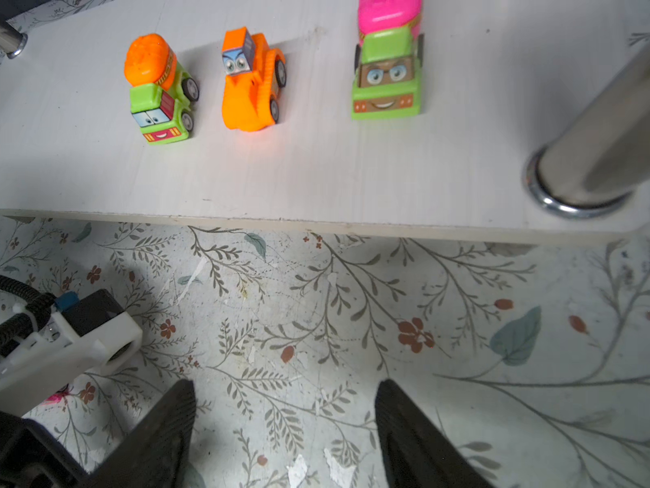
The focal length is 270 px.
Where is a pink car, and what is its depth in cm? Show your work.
Location: (379, 19)
Edge pixels: (358, 22), (420, 22)
Size in the image = 420 - 358 = 62 px
Physical size: about 2.4 cm
Depth = focal length * physical size / size in the image = 270 * 2.4 / 62 = 10.5 cm
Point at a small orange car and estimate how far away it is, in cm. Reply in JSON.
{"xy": [255, 65], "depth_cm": 14.0}
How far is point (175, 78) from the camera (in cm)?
16.7
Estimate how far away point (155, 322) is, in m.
0.224
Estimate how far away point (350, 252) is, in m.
0.187
